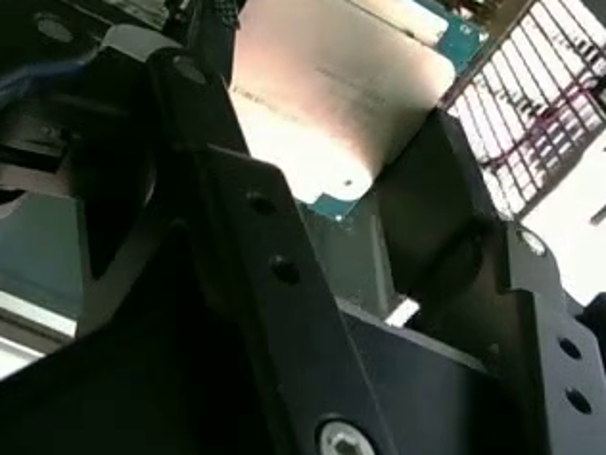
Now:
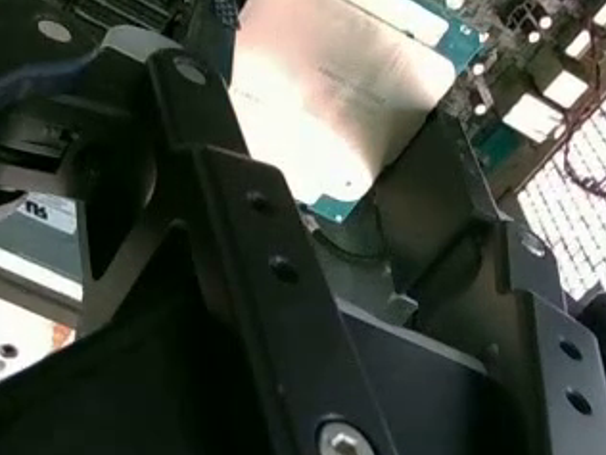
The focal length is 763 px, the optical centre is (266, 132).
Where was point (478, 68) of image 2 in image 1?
hidden
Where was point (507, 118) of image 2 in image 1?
hidden
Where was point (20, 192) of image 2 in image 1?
on the gripper
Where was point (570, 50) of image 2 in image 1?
hidden
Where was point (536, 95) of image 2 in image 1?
hidden
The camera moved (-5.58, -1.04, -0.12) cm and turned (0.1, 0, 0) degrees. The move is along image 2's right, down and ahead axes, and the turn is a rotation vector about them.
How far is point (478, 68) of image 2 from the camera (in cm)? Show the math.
Same point in image 1: hidden, so can't triangulate
Estimated depth ≈ 35.5 cm
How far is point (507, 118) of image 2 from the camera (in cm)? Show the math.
Same point in image 1: hidden, so can't triangulate
Estimated depth ≈ 34.1 cm
